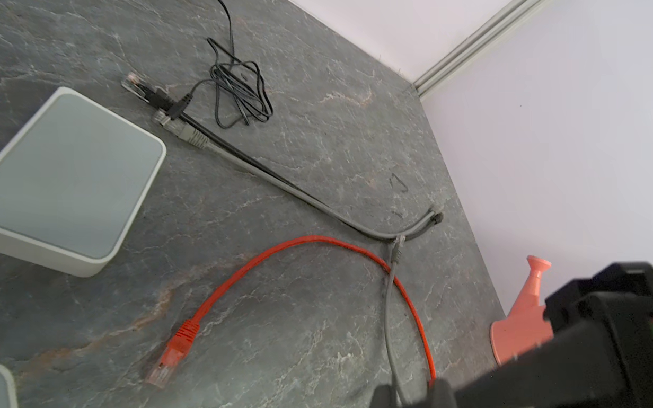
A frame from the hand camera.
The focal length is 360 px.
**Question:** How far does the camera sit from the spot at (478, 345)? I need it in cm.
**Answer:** 53.1 centimetres

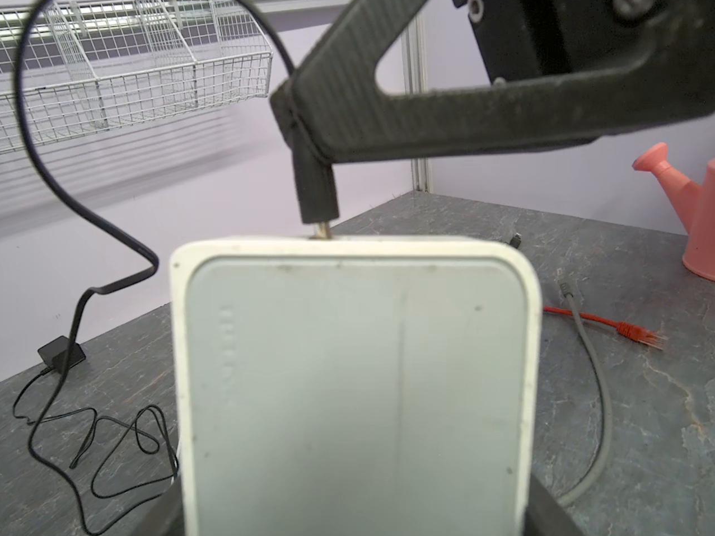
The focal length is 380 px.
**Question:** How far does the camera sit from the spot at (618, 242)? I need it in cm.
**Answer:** 57.0 centimetres

